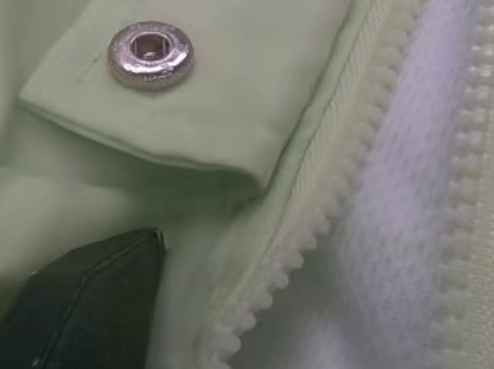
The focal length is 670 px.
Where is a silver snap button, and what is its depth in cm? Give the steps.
Pixel: (152, 56)
Edges: (108, 56), (193, 56)
Size in pixels = 193 − 108 = 85 px
Physical size ≈ 1.2 cm
Distance from the camera = focal length × physical size ÷ size in pixels = 670 × 1.2 ÷ 85 = 9.5 cm
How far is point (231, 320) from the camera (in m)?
0.081
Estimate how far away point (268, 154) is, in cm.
8.7
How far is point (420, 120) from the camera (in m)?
0.091
